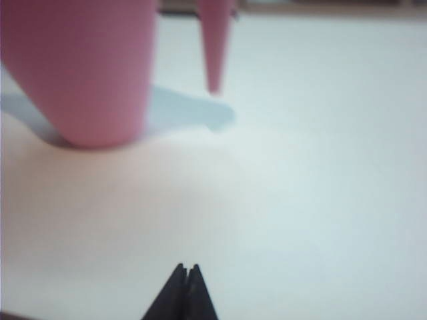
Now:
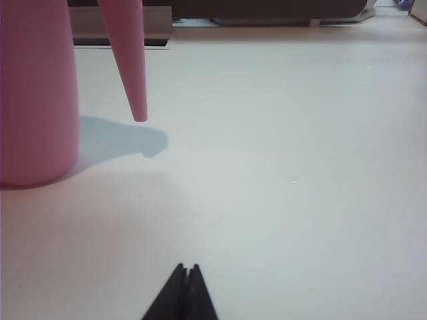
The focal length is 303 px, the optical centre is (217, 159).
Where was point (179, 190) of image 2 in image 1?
[245, 172]
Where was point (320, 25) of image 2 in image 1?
[413, 3]
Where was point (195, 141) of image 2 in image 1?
[263, 119]
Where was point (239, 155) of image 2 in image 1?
[313, 140]
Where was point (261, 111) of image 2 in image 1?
[341, 93]
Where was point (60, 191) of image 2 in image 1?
[123, 158]
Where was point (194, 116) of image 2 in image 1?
[263, 92]
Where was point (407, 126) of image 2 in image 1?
out of view
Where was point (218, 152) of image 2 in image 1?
[290, 135]
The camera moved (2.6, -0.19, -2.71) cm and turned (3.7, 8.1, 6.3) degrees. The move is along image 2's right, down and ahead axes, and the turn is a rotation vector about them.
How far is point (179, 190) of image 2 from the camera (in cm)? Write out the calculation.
Same point in image 1: (245, 172)
Lens distortion: small
Without the rotation = (245, 172) rotated by (-3.7, -8.1, -6.3) degrees = (205, 191)
Disparity in x = 205 - 179 = 26 px
Pixels from centre = 205 - 217 = -12 px
Depth = (focal length * move right - pixels from centre * move ahead) / disparity = (303 * 2.6 - (-12) * (-2.71)) / 26 = (787.8 - 32.52) / 26 = 755.28 / 26 = 29.0 cm
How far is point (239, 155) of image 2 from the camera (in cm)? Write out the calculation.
Same point in image 1: (313, 140)
Lens distortion: small
Without the rotation = (313, 140) rotated by (-3.7, -8.1, -6.3) degrees = (266, 152)
Disparity in x = 266 - 239 = 27 px
Pixels from centre = 266 - 217 = 49 px
Depth = (focal length * move right - pixels from centre * move ahead) / disparity = (303 * 2.6 - 49 * (-2.71)) / 27 = (787.8 - (-132.79)) / 27 = 920.59 / 27 = 34.1 cm
